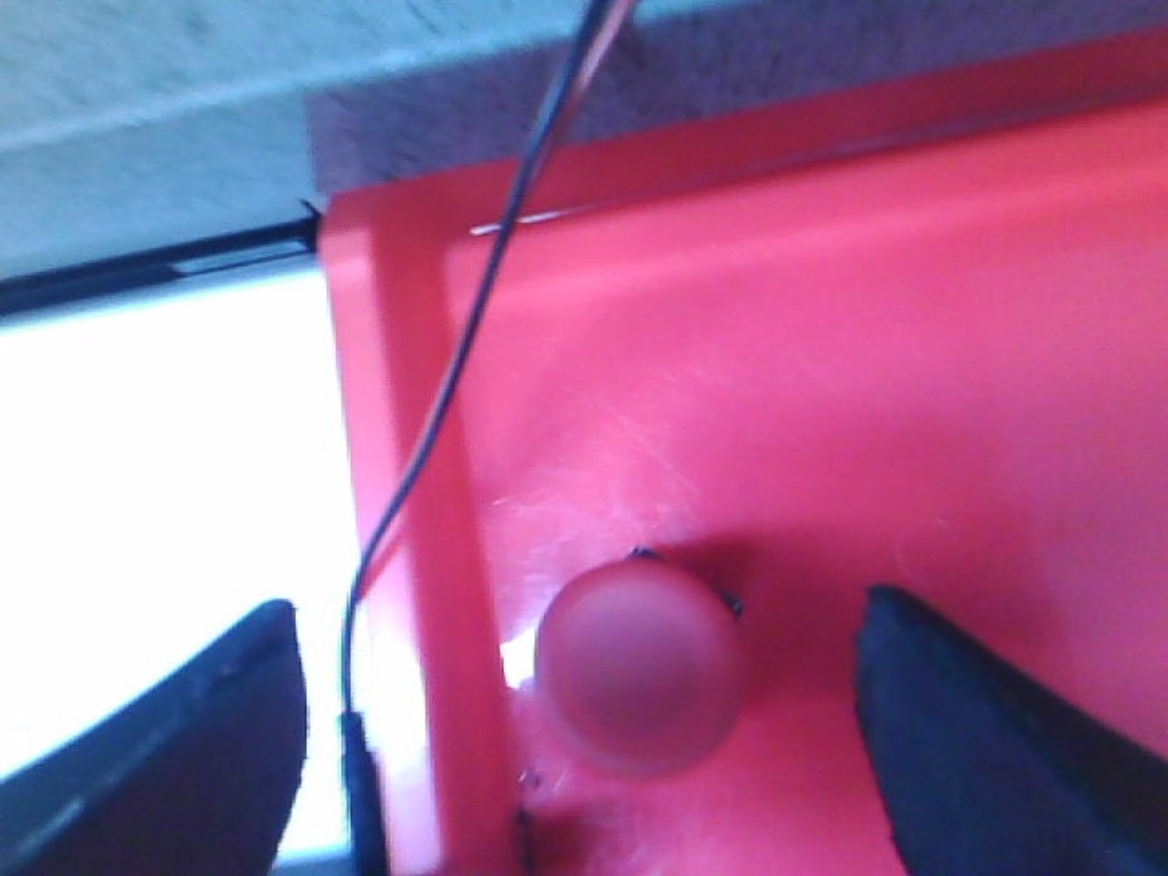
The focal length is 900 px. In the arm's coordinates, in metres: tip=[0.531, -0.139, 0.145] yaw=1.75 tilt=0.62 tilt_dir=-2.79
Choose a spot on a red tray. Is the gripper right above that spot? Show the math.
Red tray: pixel (789, 373)
Where the gripper would land: (629, 659)
Gap right in the picture ≈ 0.038 m
Gap up in the picture ≈ 0.070 m
Picture right, in the arm's axes = (cos(yaw), sin(yaw)) = (cos(1.75), sin(1.75)) = (-0.178, 0.984)
Picture up, in the arm's axes = (-sin(yaw), cos(yaw)) = (-0.984, -0.178)
Move = gap right × picture right + gap up × picture up = 0.038 × (-0.178, 0.984) + 0.070 × (-0.984, -0.178) = (-0.076, 0.025) m
Target = tip + move = (0.531, -0.139) + (-0.076, 0.025) = (0.455, -0.114) m
Distance to move = √((-0.076)² + 0.025²) = 0.080 m
Lined up (within 0.02 m)? 0.080 ≥ 0.02, so no
